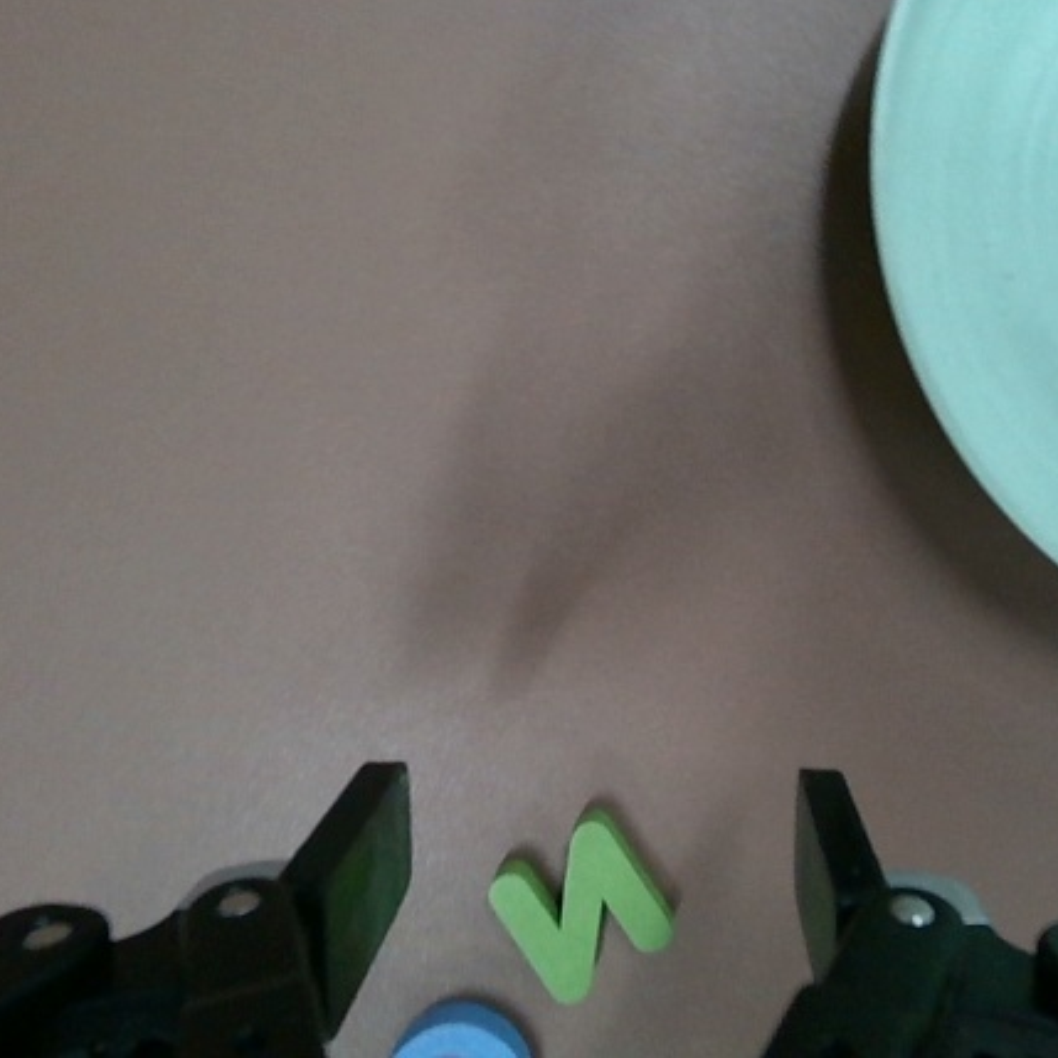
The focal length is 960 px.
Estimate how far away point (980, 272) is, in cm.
20.8
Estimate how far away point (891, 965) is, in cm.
10.0
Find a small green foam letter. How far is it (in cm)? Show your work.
Pixel: (607, 879)
Endpoints: (519, 946), (644, 866)
Size in the image = √((644 − 519)² + (946 − 866)²) = 148 px
Actual size ≈ 3.2 cm
Distance from the camera = focal length × actual size ÷ size in the image = 960 × 3.2 ÷ 148 = 20.8 cm
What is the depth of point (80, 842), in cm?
20.6
